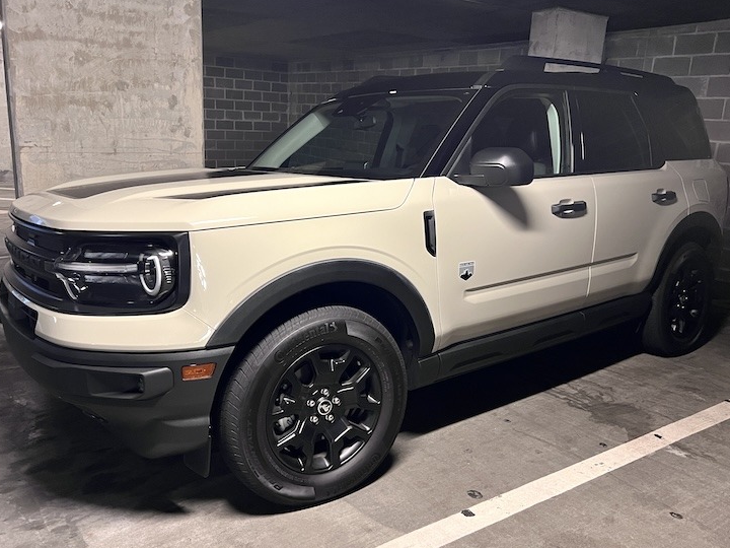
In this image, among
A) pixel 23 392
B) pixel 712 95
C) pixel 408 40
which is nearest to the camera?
pixel 23 392

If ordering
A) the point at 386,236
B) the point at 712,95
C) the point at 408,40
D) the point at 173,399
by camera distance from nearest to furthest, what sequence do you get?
the point at 173,399
the point at 386,236
the point at 712,95
the point at 408,40

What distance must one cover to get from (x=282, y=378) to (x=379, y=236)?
713 mm

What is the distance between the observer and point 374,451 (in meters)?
2.77

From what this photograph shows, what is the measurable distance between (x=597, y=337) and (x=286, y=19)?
6.62 meters

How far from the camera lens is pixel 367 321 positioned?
2665 mm

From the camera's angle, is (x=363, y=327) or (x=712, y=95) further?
(x=712, y=95)

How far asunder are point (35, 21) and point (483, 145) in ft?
10.4

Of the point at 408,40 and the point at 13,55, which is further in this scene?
the point at 408,40

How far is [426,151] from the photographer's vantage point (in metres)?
3.05

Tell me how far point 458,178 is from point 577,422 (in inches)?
62.4

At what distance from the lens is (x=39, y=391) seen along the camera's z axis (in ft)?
12.3

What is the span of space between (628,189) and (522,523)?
219 centimetres

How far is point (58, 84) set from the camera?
14.3ft

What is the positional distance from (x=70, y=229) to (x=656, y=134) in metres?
3.62

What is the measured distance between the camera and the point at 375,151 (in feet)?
11.5

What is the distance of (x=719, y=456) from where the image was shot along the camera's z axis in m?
3.20

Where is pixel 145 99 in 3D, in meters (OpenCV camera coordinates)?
(-1.61, -1.28, 4.61)

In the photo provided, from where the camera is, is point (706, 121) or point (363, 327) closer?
point (363, 327)

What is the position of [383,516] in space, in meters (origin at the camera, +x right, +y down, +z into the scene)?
(0.08, 1.00, 2.62)

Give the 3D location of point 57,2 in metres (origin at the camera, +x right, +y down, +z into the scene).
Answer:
(-2.09, -1.84, 4.25)

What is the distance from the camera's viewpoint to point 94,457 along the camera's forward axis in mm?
2999

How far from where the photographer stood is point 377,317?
9.60ft
